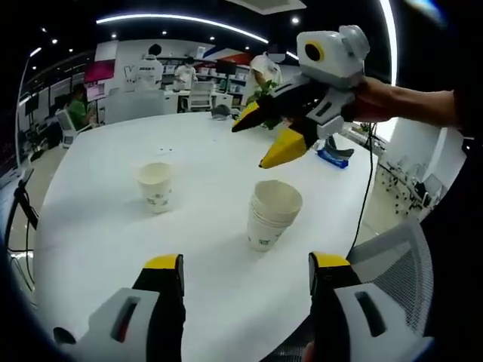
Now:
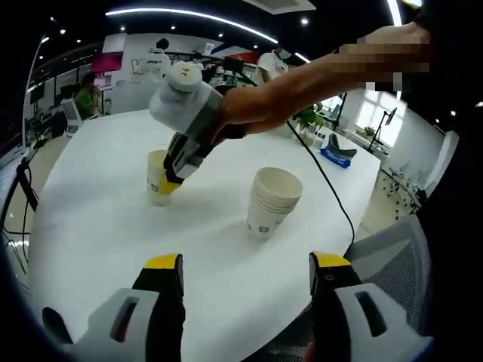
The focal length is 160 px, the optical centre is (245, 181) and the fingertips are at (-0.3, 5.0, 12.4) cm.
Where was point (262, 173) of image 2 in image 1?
[260, 187]
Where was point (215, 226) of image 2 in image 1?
[215, 239]
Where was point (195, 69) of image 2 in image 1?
[188, 74]
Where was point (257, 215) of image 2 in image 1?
[257, 229]
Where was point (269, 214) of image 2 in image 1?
[269, 228]
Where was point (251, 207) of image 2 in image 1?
[250, 220]
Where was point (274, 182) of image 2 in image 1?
[273, 197]
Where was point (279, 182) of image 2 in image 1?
[278, 197]
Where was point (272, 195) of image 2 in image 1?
[271, 211]
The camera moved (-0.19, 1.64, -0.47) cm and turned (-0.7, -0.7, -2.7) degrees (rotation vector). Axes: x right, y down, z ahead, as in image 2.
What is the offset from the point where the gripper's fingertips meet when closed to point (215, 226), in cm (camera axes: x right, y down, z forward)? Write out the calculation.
Same point in image 1: (215, 239)
Lens distortion: small
With the camera's turn undone = (215, 239) rotated by (0.7, 0.7, 2.7) degrees = (215, 235)
Disparity in y = 235 − 226 = 9 px, too small to triangulate
Estimated depth ≈ 27.9 cm
Right of the camera ≈ -5.5 cm
Down from the camera ≈ 8.3 cm
Offset = (right, down, depth) − fingertips = (-5.5, 8.3, 27.9) − (-0.3, 5.0, 12.4) = (-5.2, 3.3, 15.5) cm
Between the fingers? no
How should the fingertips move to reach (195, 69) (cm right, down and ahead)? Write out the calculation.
Same point in image 1: (188, 74)
Lens distortion: too large to triangulate
Estimated depth ≈ 13.1 cm
Right of the camera ≈ -5.2 cm
Down from the camera ≈ -11.6 cm
Offset = (right, down, depth) − fingertips = (-5.2, -11.6, 13.1) − (-0.3, 5.0, 12.4) = (-4.9, -16.6, 0.7) cm
Between the fingers? no
